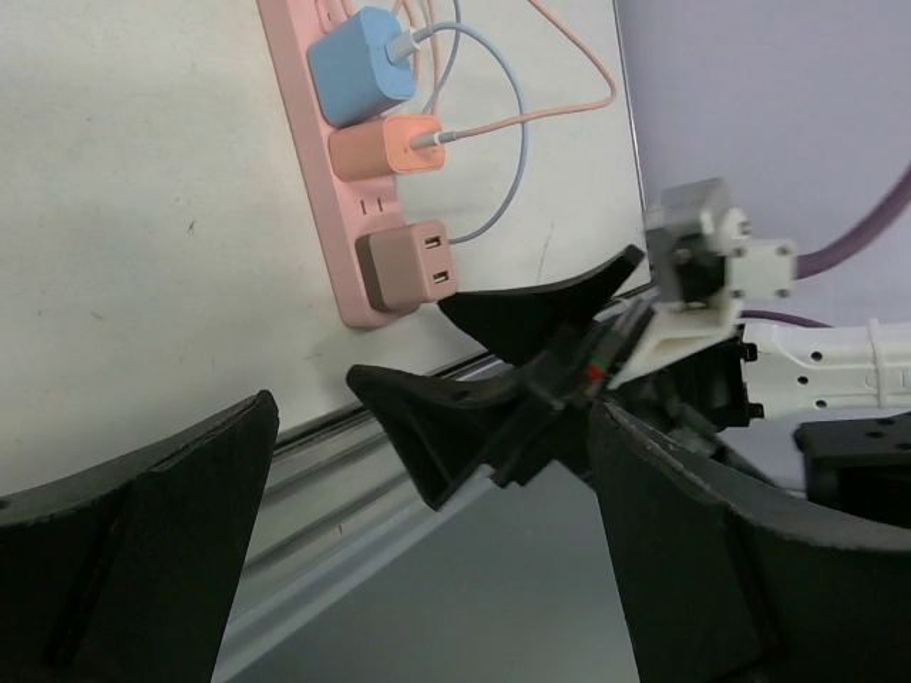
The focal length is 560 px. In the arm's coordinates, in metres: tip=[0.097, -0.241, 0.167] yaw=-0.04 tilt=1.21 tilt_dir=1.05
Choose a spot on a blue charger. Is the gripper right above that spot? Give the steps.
Blue charger: at (359, 84)
Going straight down, the gripper lands at: (167, 402)
Error right in the picture ≈ 0.052 m
Error up in the picture ≈ 0.153 m
Picture right, in the arm's axes = (cos(yaw), sin(yaw)) = (cos(-0.04), sin(-0.04)) = (0.999, -0.040)
Picture up, in the arm's axes = (-sin(yaw), cos(yaw)) = (0.040, 0.999)
Move = error right · picture right + error up · picture up = 0.052 · (0.999, -0.040) + 0.153 · (0.040, 0.999) = (0.058, 0.151) m
Goal = tip + move = (0.097, -0.241) + (0.058, 0.151) = (0.155, -0.090) m
Distance to move = √(0.058² + 0.151²) = 0.162 m
Lined up (within 0.02 m)? 0.162 ≥ 0.02, so no
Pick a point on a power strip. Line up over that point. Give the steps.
Power strip: at (356, 209)
Going straight down, the gripper lands at: (167, 402)
Error right in the picture ≈ 0.080 m
Error up in the picture ≈ 0.105 m
Picture right, in the arm's axes = (cos(yaw), sin(yaw)) = (cos(-0.04), sin(-0.04)) = (0.999, -0.040)
Picture up, in the arm's axes = (-sin(yaw), cos(yaw)) = (0.040, 0.999)
Move = error right · picture right + error up · picture up = 0.080 · (0.999, -0.040) + 0.105 · (0.040, 0.999) = (0.084, 0.102) m
Goal = tip + move = (0.097, -0.241) + (0.084, 0.102) = (0.181, -0.139) m
Distance to move = √(0.084² + 0.102²) = 0.132 m
Lined up before the move (within 0.02 m)? 0.132 ≥ 0.02, so no
